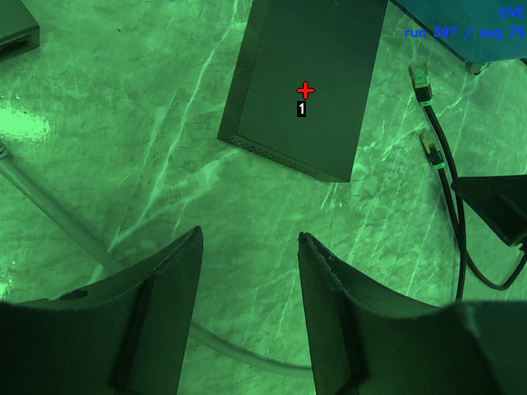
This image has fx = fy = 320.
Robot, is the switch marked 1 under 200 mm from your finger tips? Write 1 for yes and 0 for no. 1
